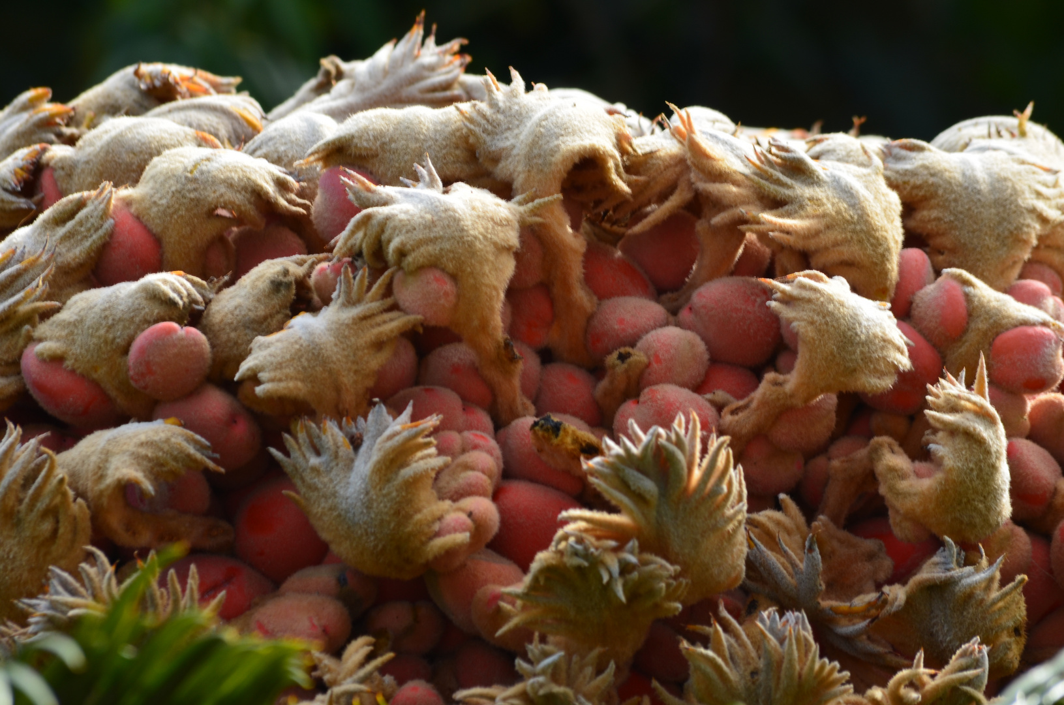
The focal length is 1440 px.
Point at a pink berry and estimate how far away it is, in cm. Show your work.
Location: (222, 581)
Edge pixels: (170, 564), (268, 593)
Size in the image = √((268 - 170)² + (593 - 564)²) = 102 px
True size ≈ 2.9 cm
Depth = focal length × true size / size in the image = 1440 × 2.9 / 102 = 40.9 cm
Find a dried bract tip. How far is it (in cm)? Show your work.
Location: (372, 491)
Edge pixels: (306, 421), (434, 557)
Size in the image = √((434 - 306)² + (557 - 421)²) = 187 px
True size ≈ 5.2 cm
Depth = focal length × true size / size in the image = 1440 × 5.2 / 187 = 40.0 cm
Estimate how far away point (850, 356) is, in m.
0.417
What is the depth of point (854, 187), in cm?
44.8
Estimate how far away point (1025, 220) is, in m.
0.467
